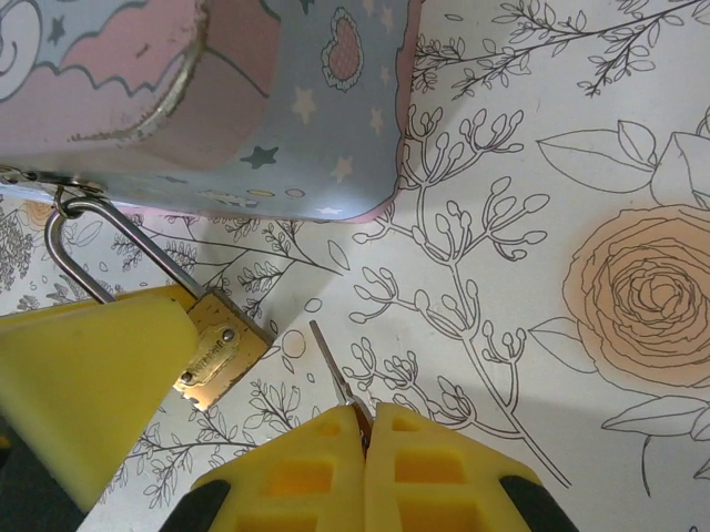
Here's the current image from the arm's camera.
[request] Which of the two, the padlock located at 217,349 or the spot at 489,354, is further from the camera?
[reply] the padlock located at 217,349
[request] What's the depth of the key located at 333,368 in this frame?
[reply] 13 centimeters
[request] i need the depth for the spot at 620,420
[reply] 9 centimeters
